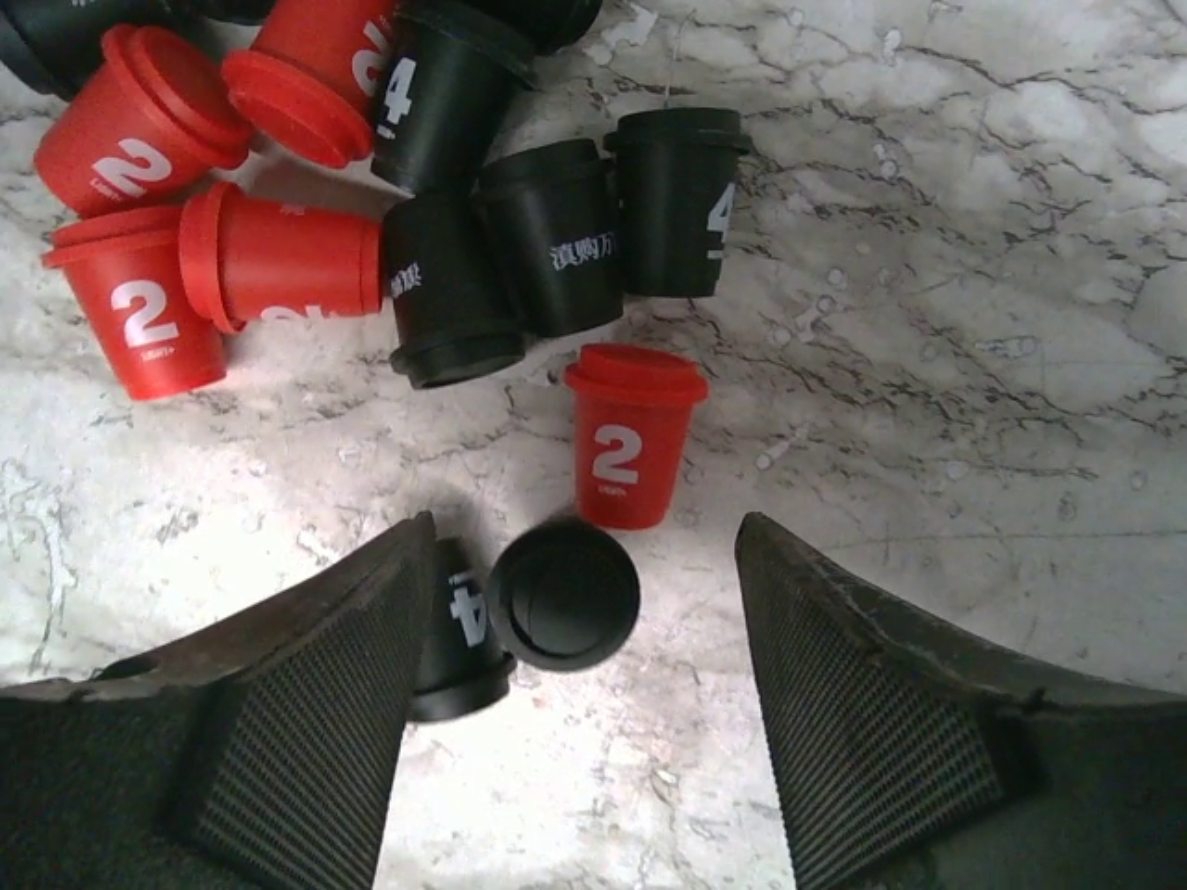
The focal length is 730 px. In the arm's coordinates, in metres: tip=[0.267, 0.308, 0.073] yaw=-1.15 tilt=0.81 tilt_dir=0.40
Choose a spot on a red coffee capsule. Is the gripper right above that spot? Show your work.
Red coffee capsule: at (151, 121)
Where the gripper would land: (572, 518)
Error right in the image ~ -0.096 m
Error up in the image ~ 0.092 m
Image right, in the arm's axes = (cos(yaw), sin(yaw)) = (cos(-1.15), sin(-1.15)) = (0.408, -0.913)
Image up, in the arm's axes = (-sin(yaw), cos(yaw)) = (0.913, 0.408)
Move = error right * image right + error up * image up = -0.096 * (0.408, -0.913) + 0.092 * (0.913, 0.408) = (0.045, 0.125) m
Goal = tip + move = (0.267, 0.308) + (0.045, 0.125) = (0.312, 0.433) m
Length of the move = sqrt(0.045**2 + 0.125**2) = 0.133 m
Lined up (within 0.02 m)? 0.133 >= 0.02, so no
